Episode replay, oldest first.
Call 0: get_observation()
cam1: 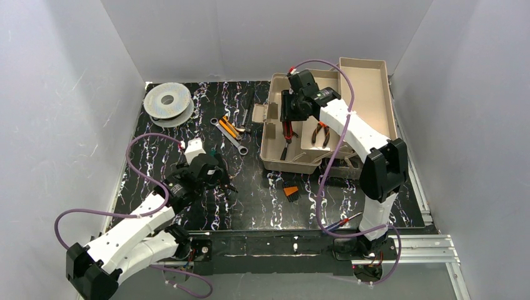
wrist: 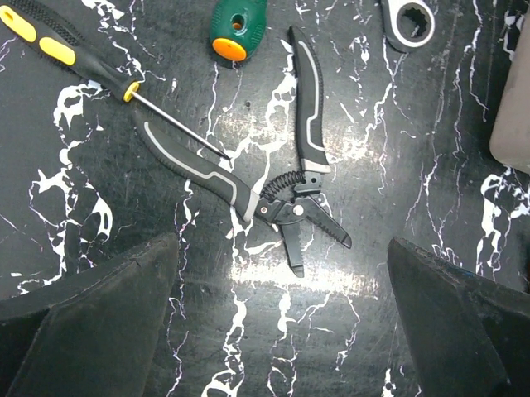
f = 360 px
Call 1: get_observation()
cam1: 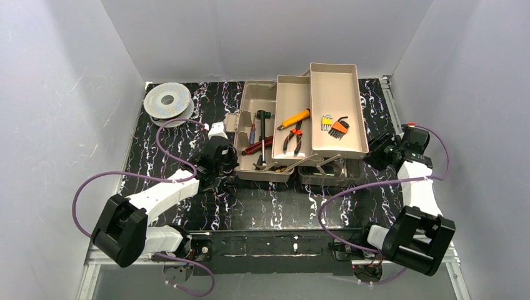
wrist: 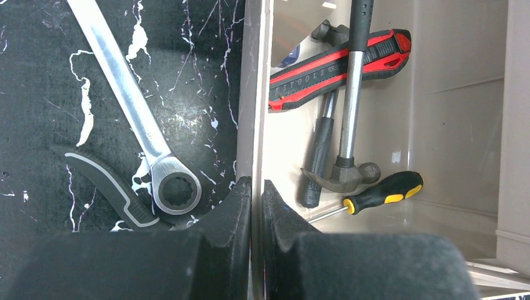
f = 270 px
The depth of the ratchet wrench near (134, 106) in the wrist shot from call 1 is twenty centimetres.
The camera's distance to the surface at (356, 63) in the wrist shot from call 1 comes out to twenty-one centimetres.
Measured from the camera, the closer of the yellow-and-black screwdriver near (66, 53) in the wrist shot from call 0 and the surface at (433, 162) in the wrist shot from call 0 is the yellow-and-black screwdriver near (66, 53) in the wrist shot from call 0.
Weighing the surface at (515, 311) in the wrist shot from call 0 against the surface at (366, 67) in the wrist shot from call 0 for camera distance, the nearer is the surface at (515, 311) in the wrist shot from call 0.
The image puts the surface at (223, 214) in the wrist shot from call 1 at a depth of nine centimetres.
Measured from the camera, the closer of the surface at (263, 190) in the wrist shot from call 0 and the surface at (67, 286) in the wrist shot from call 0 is the surface at (67, 286) in the wrist shot from call 0.
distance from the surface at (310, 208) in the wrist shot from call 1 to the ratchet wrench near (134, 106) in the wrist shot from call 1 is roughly seventeen centimetres
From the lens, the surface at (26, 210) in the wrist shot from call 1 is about eighteen centimetres away.
